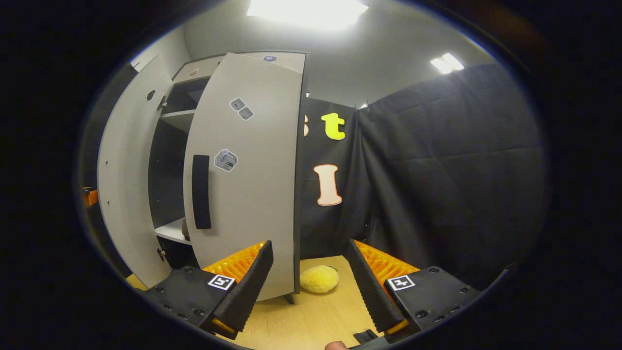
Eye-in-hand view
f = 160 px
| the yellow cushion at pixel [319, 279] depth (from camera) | 0.499 metres |
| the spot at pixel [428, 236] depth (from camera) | 0.551 metres |
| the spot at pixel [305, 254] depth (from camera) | 0.964 metres |
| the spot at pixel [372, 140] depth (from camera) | 1.033 metres |
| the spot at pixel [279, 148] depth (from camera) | 0.342 metres |
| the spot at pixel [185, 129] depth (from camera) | 0.482 metres |
